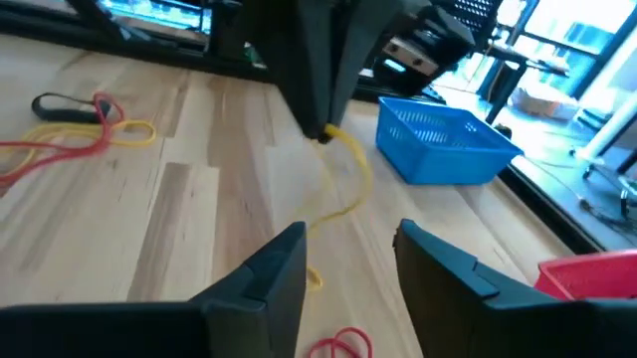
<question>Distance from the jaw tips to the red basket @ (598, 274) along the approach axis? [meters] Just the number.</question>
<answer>0.111</answer>
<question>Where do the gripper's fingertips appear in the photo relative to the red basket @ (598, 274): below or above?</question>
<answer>above</answer>
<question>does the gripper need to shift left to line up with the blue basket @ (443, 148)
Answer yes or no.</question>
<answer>no</answer>
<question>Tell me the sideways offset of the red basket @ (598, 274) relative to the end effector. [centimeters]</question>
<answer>right 20.1</answer>
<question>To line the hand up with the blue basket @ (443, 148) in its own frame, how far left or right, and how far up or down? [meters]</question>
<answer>right 0.108, then down 0.029</answer>
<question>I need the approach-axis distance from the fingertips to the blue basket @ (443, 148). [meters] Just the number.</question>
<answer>0.219</answer>
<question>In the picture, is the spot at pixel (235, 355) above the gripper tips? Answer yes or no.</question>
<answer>no</answer>
